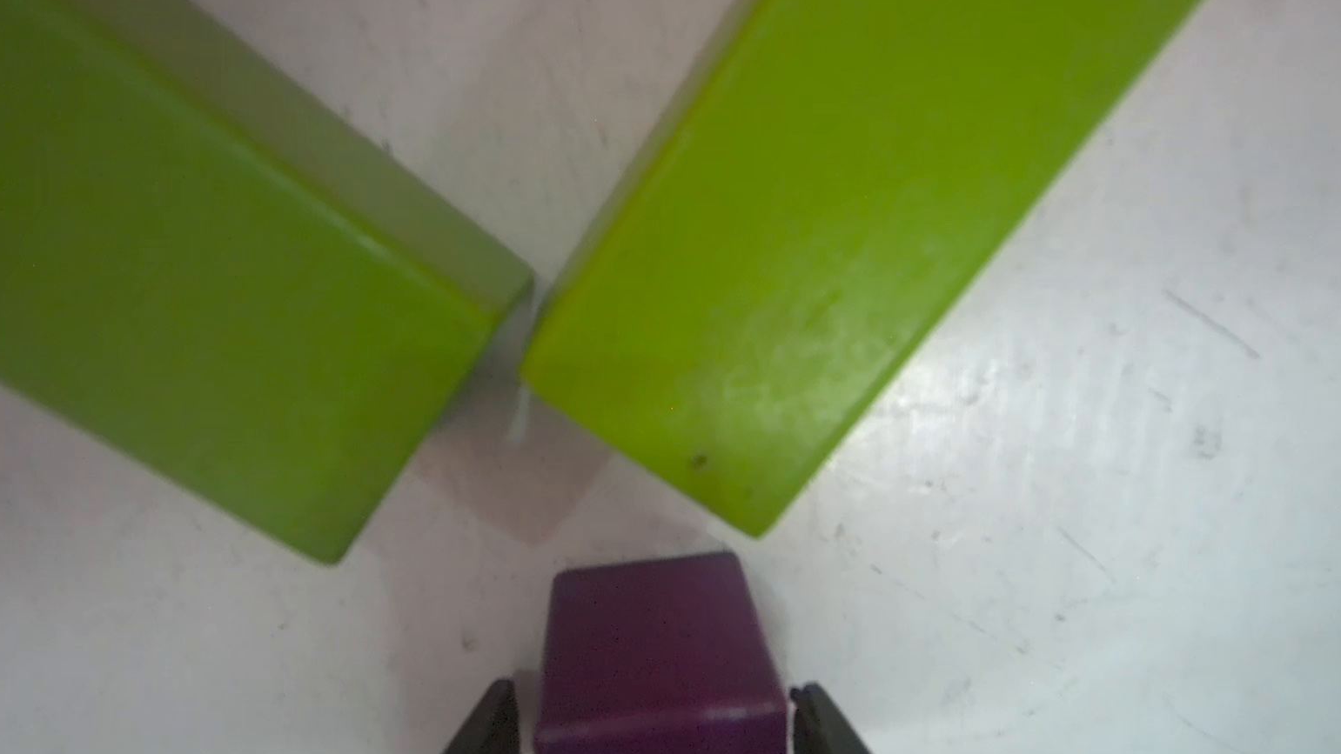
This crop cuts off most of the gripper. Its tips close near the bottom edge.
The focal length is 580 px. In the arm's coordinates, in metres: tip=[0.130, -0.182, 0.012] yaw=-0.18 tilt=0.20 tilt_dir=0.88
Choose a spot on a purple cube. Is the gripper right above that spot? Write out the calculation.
Purple cube: pixel (660, 740)
Where the gripper would land: (647, 715)
Offset right in the image ≈ 0.000 m
Offset up in the image ≈ 0.018 m, ignoring height (the point only appears below the landing spot because of the viewpoint)
Image right, in the arm's axes = (cos(yaw), sin(yaw)) = (cos(-0.18), sin(-0.18)) = (0.984, -0.179)
Image up, in the arm's axes = (-sin(yaw), cos(yaw)) = (0.179, 0.984)
Move = offset right · image right + offset up · image up = 0.000 · (0.984, -0.179) + 0.018 · (0.179, 0.984) = (0.003, 0.018) m
New position = tip + move = (0.130, -0.182) + (0.003, 0.018) = (0.133, -0.164) m
Length of the move = √(0.003² + 0.018²) = 0.018 m
Lined up (within 0.02 m)? 0.018 < 0.02, so yes
